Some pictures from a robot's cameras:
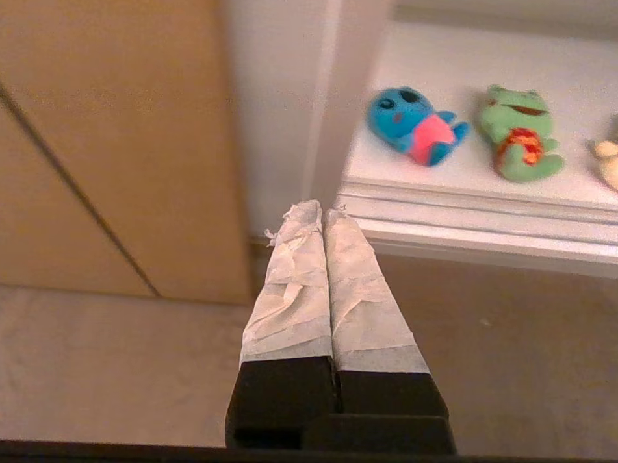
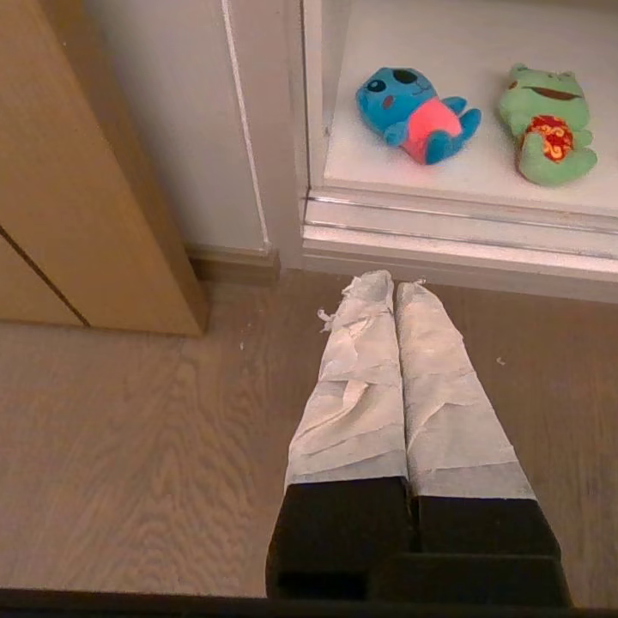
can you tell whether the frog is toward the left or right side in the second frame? right
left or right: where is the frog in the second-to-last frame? right
